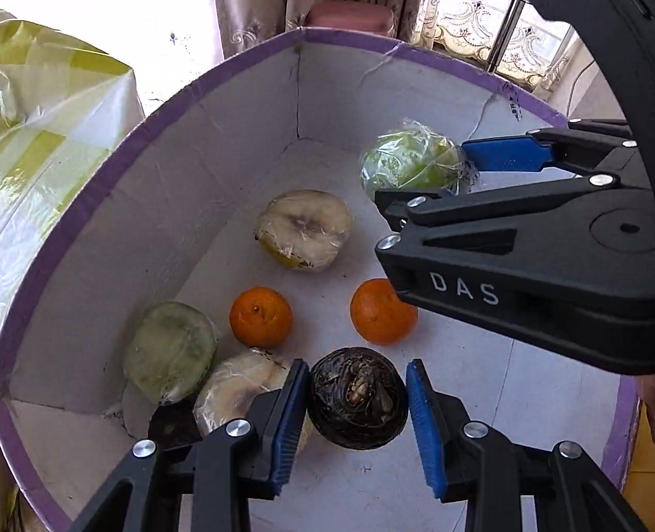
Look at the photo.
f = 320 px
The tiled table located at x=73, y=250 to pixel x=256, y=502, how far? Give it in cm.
I don't see any tiled table in this image.
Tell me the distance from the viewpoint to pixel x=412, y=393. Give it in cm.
10.2 centimetres
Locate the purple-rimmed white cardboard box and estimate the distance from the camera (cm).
x=160, y=118, 14.3 centimetres
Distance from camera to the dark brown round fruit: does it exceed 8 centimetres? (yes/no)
yes
